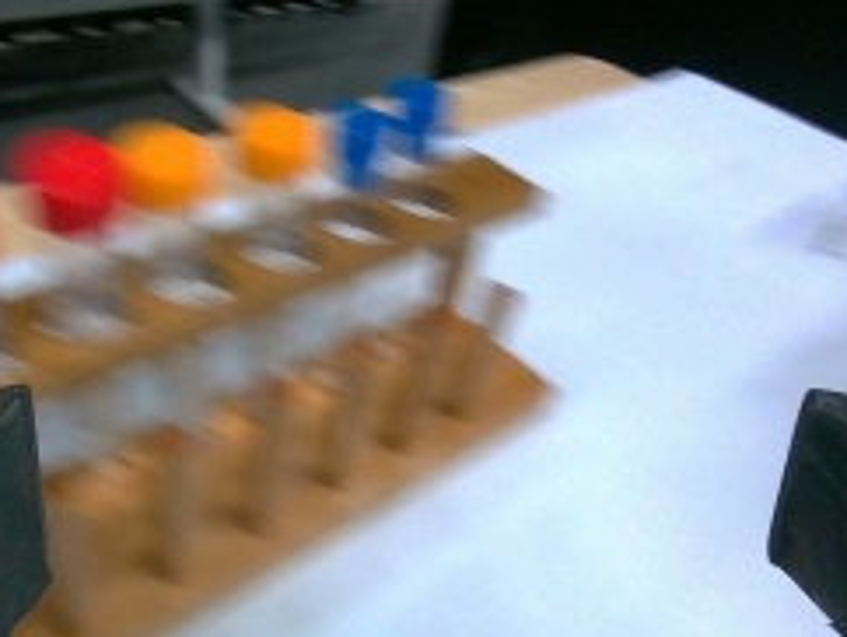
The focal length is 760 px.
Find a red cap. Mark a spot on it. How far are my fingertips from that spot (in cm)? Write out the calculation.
Where the fingertips would meet: pixel (400, 440), depth ≈ 11.4 cm
Red cap: pixel (64, 162), depth ≈ 15.3 cm
Forward = object depth - fingertip depth = 15.3 - 11.4 = 3.9 cm
Right of the fingertips ≈ -6.4 cm
Down from the fingertips ≈ -5.3 cm
Straight-line distance = √(forward² + right² + down²) = √(3.9² + (-6.4)² + (-5.3)²) = 9.2 cm
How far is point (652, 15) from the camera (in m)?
1.234
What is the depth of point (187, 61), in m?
2.030
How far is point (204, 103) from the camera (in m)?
1.802
